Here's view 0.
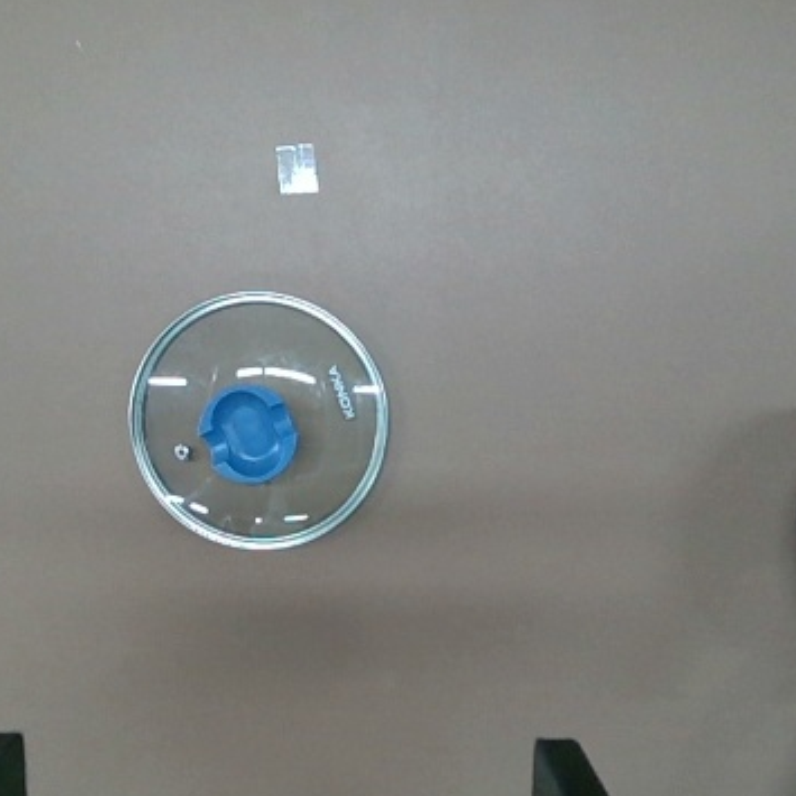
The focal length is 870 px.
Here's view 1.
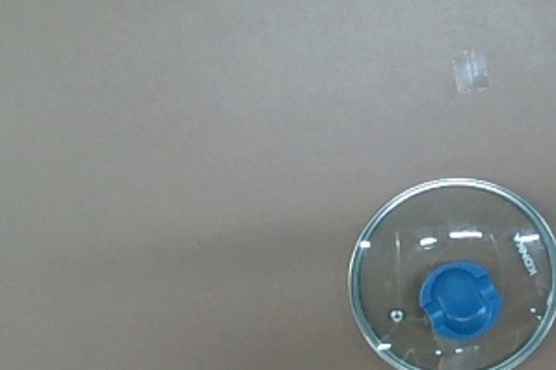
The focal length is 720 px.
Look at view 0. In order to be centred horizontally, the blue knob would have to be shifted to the right.
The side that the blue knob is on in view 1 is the right.
